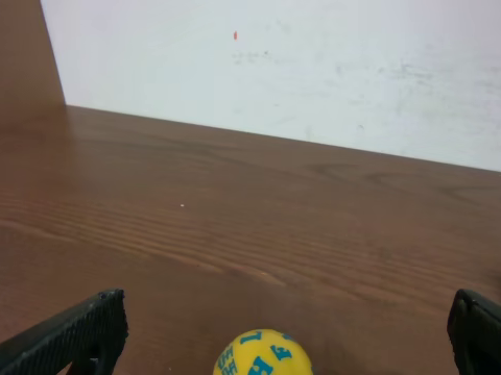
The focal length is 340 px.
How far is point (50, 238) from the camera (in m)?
0.348
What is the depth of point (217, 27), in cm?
55.1
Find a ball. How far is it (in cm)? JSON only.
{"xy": [263, 353], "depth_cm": 19.3}
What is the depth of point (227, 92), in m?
0.603
